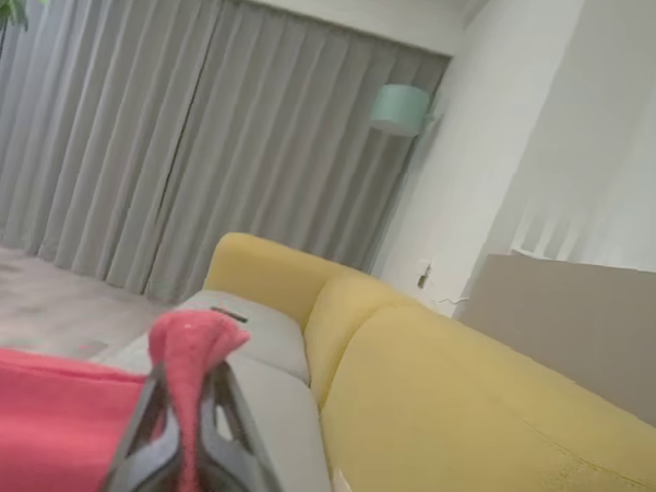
Query: What's the camera depth reading for the long grey pleated curtains near (194, 145)?
Result: 3.77 meters
Query: Which is farther from the spot the photo was taken from, point (287, 393) or point (8, 100)?
Result: point (8, 100)
Query: In three-dimensional space, how far apart are the long grey pleated curtains near (194, 145) and point (8, 100)?
Result: 1.43 meters
Query: What's the depth to point (179, 106)?
Result: 3.75 meters
Query: Estimate how far from the lens point (413, 100) is.
Result: 3.25 meters
Query: I'm wondering how far point (413, 100) is from point (287, 393).
Result: 2.22 meters
